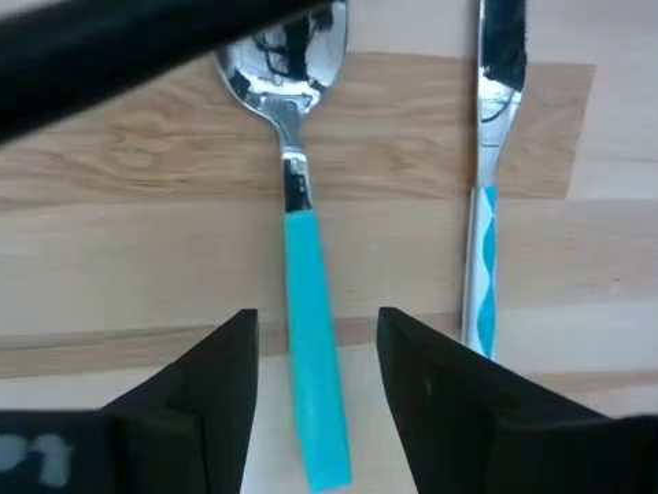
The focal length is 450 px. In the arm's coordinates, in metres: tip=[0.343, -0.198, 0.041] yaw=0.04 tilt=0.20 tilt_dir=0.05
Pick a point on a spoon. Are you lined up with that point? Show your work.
Spoon: pixel (300, 235)
Going straight down, the gripper lands at: (284, 259)
Gap right in the picture ≈ 0.005 m
Gap up in the picture ≈ 0.009 m
Picture right, in the arm's axes = (cos(yaw), sin(yaw)) = (cos(0.04), sin(0.04)) = (0.999, 0.040)
Picture up, in the arm's axes = (-sin(yaw), cos(yaw)) = (-0.040, 0.999)
Move = gap right × picture right + gap up × picture up = 0.005 × (0.999, 0.040) + 0.009 × (-0.040, 0.999) = (0.005, 0.009) m
New position = tip + move = (0.343, -0.198) + (0.005, 0.009) = (0.348, -0.189) m
Distance to move = √(0.005² + 0.009²) = 0.010 m
Lined up (within 0.02 m)? 0.010 < 0.02, so yes
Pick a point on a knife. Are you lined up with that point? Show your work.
Knife: pixel (490, 206)
Going straight down, the gripper lands at: (284, 259)
Gap right in the picture ≈ 0.076 m
Gap up in the picture ≈ 0.016 m
Picture right, in the arm's axes = (cos(yaw), sin(yaw)) = (cos(0.04), sin(0.04)) = (0.999, 0.040)
Picture up, in the arm's axes = (-sin(yaw), cos(yaw)) = (-0.040, 0.999)
Move = gap right × picture right + gap up × picture up = 0.076 × (0.999, 0.040) + 0.016 × (-0.040, 0.999) = (0.075, 0.019) m
New position = tip + move = (0.343, -0.198) + (0.075, 0.019) = (0.418, -0.179) m
Distance to move = √(0.075² + 0.019²) = 0.077 m
Lined up (within 0.02 m)? 0.077 ≥ 0.02, so no
